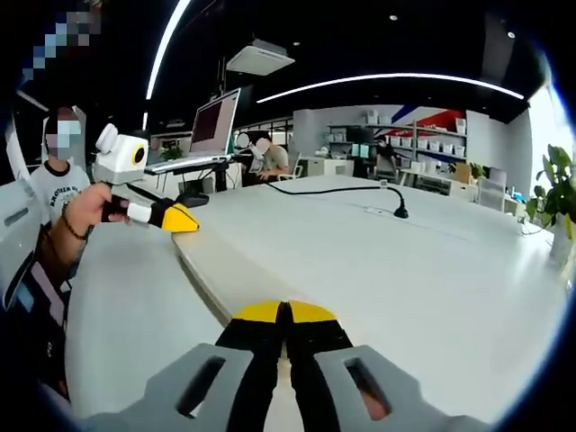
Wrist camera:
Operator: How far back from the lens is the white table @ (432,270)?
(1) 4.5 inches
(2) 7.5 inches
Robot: 2
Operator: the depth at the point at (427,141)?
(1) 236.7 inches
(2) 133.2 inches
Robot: 2
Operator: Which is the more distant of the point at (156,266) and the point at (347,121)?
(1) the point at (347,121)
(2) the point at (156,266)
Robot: 1
